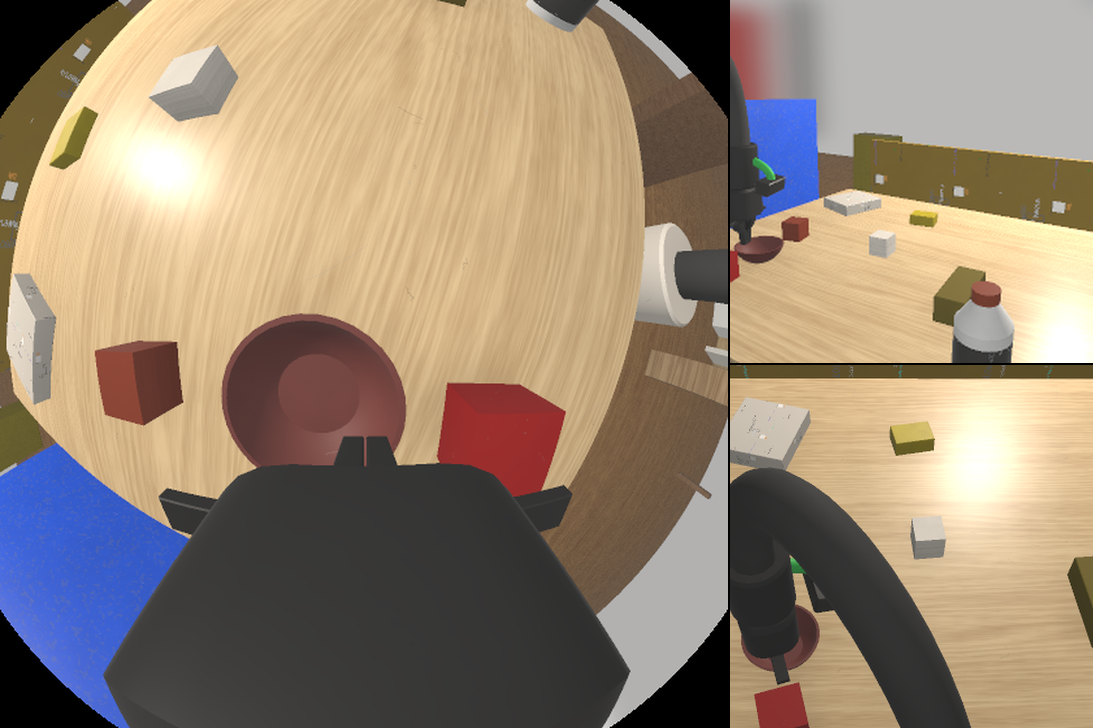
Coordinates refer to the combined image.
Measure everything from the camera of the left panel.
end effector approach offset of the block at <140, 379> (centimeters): 0.8
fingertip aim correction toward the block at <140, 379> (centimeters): left: 12.1; up: 2.5
